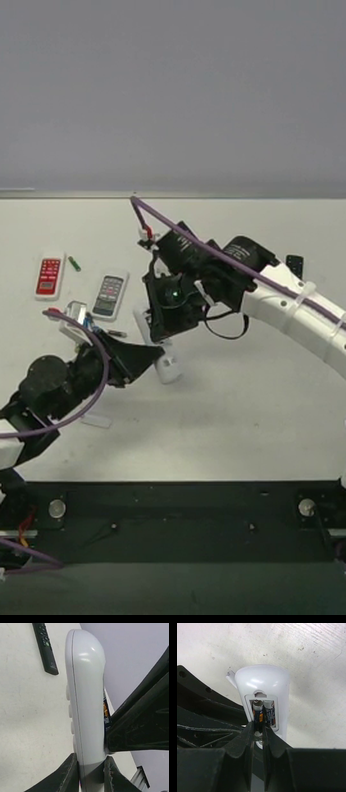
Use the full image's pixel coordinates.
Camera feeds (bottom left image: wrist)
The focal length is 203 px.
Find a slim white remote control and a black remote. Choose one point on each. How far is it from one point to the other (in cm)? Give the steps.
Slim white remote control: pixel (86, 687), depth ≈ 9.9 cm
Black remote: pixel (44, 643), depth ≈ 46.2 cm
Offset across the image ≈ 22.4 cm
Depth offset = 46.2 − 9.9 = 36.3 cm
Distance = √(offset across the image² + depth offset²) = √(22.4² + 36.3²) = 42.7 cm
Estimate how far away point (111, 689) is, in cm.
78.4
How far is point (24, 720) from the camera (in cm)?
34.9
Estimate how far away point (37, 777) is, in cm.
33.3
